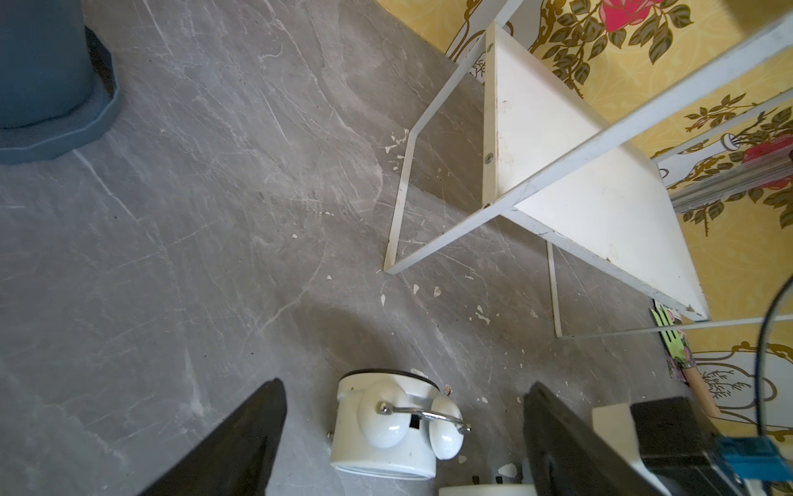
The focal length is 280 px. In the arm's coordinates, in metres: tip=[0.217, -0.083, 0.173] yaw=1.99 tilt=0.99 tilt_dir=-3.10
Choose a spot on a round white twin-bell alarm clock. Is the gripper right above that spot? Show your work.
Round white twin-bell alarm clock: pixel (386, 425)
Where the gripper would land: (302, 383)
Error right in the image ≈ 0.032 m
Error up in the image ≈ -0.019 m
Image right, in the arm's axes = (cos(yaw), sin(yaw)) = (cos(1.99), sin(1.99)) = (-0.407, 0.913)
Image up, in the arm's axes = (-sin(yaw), cos(yaw)) = (-0.913, -0.407)
Move = error right × image right + error up × image up = 0.032 × (-0.407, 0.913) + (-0.019) × (-0.913, -0.407) = (0.004, 0.037) m
Goal = tip + move = (0.217, -0.083) + (0.004, 0.037) = (0.221, -0.046) m
Distance to move = √(0.004² + 0.037²) = 0.037 m
Lined up (within 0.02 m)? 0.037 ≥ 0.02, so no
